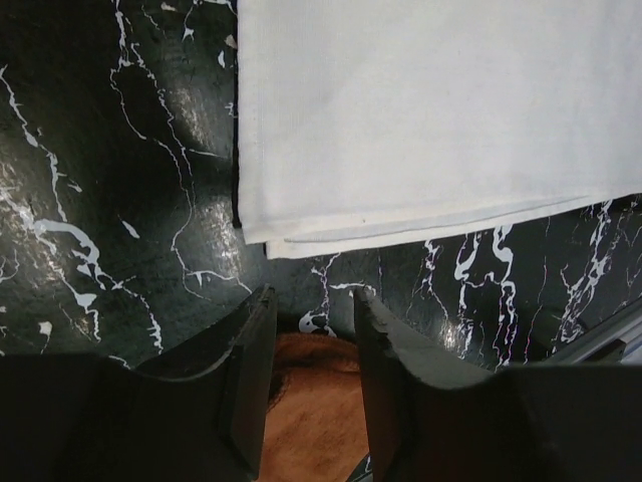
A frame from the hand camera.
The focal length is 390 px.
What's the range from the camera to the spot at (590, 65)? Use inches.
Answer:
From the lens, the spot at (590, 65) is about 11in away.
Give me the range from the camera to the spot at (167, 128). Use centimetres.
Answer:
In camera coordinates, the spot at (167, 128) has a depth of 17cm.
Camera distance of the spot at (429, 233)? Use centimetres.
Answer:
The estimated depth of the spot at (429, 233) from the camera is 27cm.
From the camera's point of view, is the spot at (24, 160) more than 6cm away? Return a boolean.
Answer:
True
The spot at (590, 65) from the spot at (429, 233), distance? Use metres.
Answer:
The spot at (590, 65) and the spot at (429, 233) are 0.17m apart.
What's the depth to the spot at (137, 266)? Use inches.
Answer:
From where the picture was taken, the spot at (137, 266) is about 7in away.
